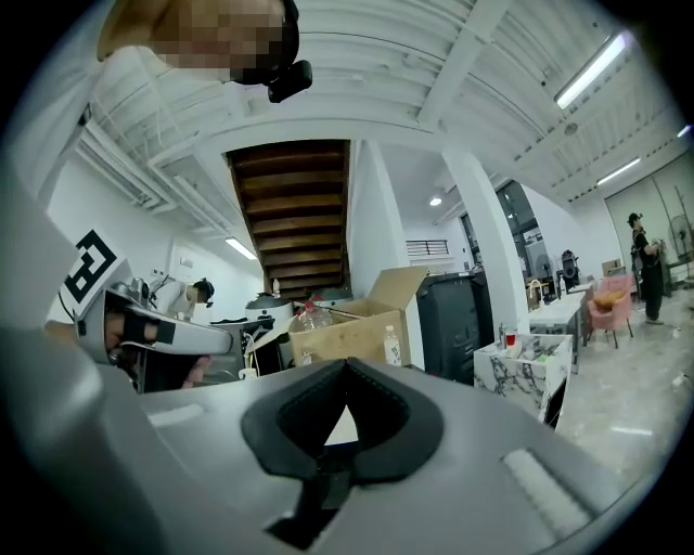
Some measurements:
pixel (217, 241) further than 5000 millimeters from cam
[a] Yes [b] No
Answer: b
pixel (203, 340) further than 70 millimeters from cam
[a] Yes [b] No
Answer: a
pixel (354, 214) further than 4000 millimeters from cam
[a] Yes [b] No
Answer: b
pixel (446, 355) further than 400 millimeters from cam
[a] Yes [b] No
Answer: a
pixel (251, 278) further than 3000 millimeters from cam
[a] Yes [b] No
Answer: a
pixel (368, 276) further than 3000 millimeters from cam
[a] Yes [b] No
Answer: b
